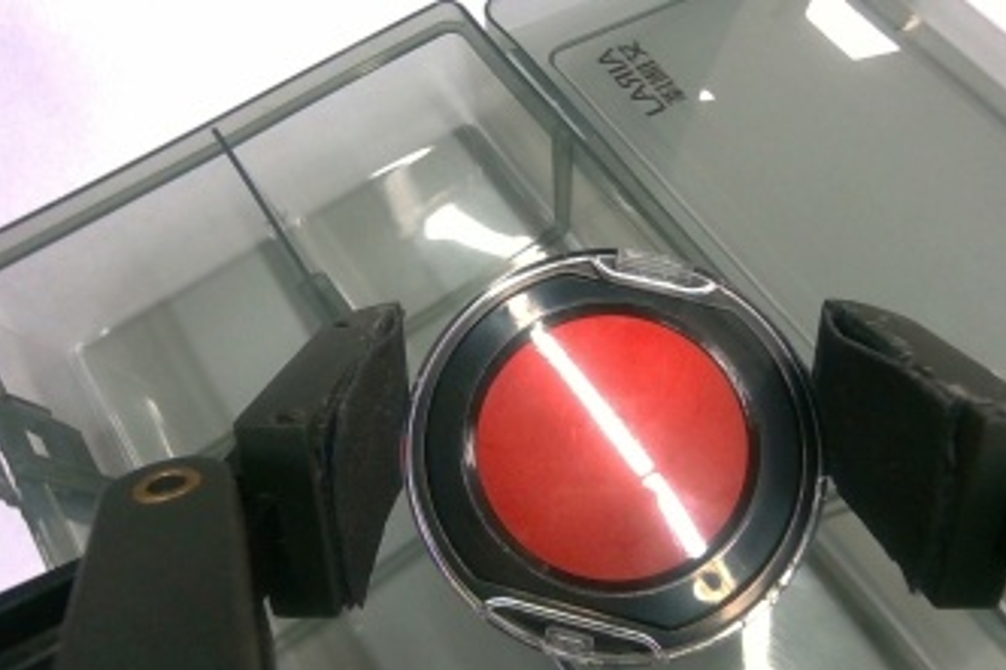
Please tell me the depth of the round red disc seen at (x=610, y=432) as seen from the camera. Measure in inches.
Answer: 3.4 in.
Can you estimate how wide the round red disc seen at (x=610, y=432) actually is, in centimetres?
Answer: 3.5 cm.
